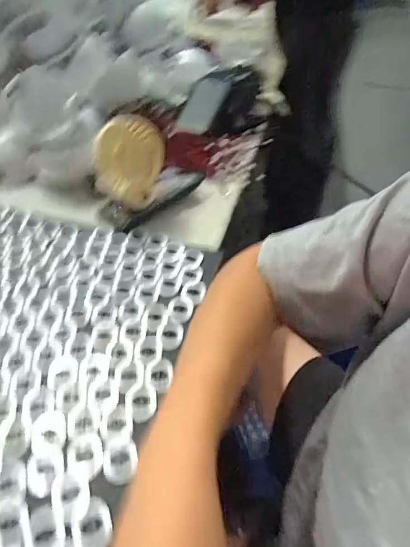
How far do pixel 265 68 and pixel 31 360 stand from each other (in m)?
1.004

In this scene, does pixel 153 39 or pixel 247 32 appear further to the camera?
pixel 247 32

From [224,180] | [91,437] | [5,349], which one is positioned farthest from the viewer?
[224,180]

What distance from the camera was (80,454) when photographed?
0.315 m

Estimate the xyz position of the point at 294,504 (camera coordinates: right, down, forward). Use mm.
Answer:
(94, 244, 406)

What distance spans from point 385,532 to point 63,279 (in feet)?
1.282

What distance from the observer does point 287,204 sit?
1.451 metres

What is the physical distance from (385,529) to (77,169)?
1.862ft

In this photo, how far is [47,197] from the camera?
1.909 feet

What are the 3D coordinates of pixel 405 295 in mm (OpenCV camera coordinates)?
(142, 15, 271)

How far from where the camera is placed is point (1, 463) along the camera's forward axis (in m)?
0.312

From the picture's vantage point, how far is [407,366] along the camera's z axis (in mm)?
252

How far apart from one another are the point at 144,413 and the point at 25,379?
0.121 m

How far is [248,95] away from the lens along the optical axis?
32.97 inches

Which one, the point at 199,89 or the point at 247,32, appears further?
the point at 247,32

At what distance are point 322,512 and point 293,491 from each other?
0.311 feet

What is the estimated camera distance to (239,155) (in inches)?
27.02

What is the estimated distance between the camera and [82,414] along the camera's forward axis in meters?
0.342

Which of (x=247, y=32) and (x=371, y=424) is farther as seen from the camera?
(x=247, y=32)

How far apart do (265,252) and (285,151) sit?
1088 mm

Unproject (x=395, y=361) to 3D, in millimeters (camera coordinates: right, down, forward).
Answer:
(129, 59, 259)

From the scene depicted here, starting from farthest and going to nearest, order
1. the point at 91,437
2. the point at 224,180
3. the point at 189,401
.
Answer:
the point at 224,180, the point at 91,437, the point at 189,401

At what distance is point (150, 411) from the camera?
1.139ft
